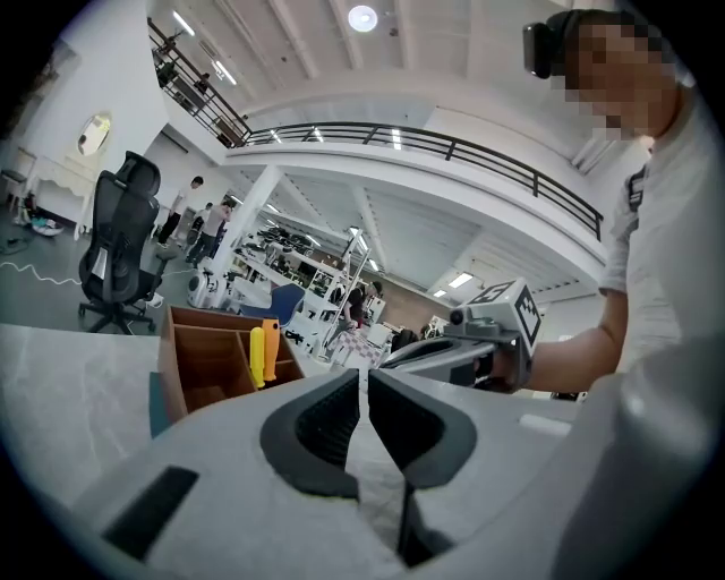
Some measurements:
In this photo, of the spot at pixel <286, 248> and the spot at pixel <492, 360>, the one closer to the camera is the spot at pixel <492, 360>.
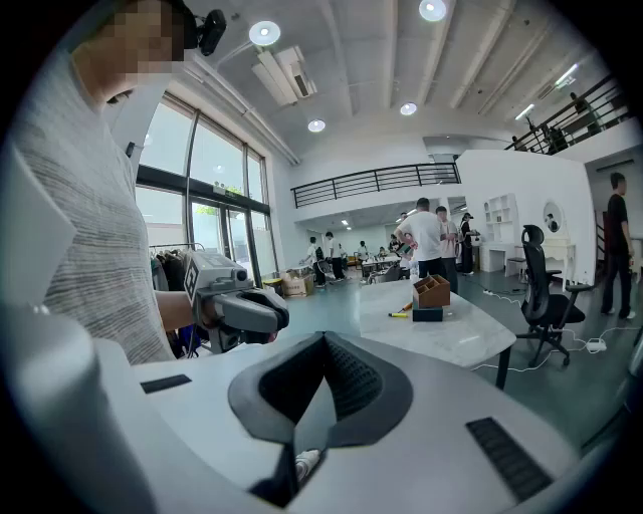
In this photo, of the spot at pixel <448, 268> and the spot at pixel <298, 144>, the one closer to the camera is the spot at pixel <448, 268>.
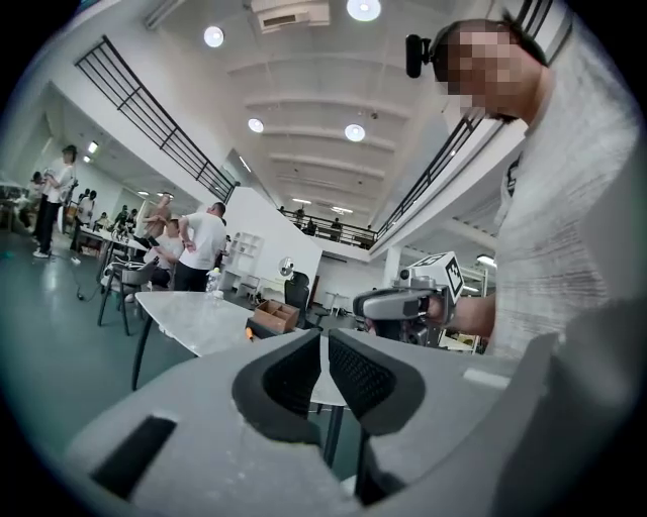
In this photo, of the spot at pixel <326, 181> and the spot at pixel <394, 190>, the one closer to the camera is the spot at pixel <394, 190>.
